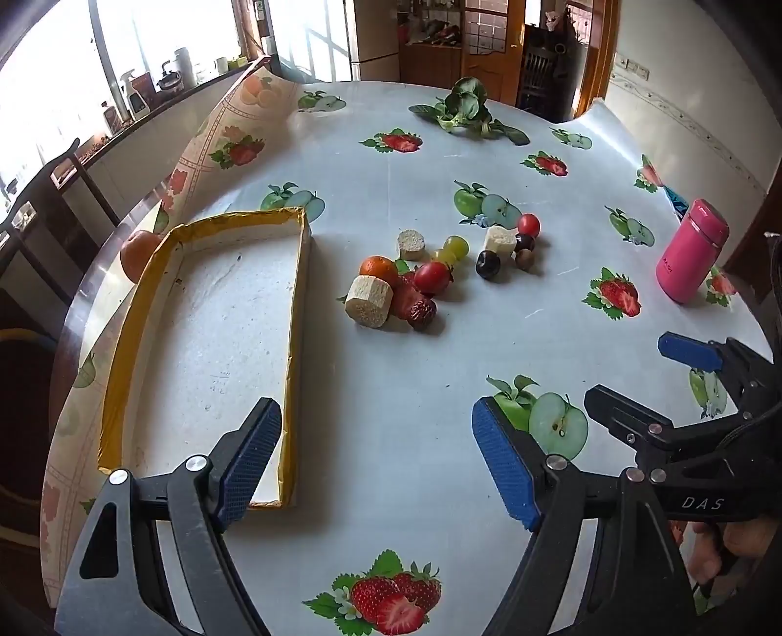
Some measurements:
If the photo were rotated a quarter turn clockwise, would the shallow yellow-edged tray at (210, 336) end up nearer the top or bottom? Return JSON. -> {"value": "top"}
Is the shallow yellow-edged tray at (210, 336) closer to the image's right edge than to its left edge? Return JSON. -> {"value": "no"}
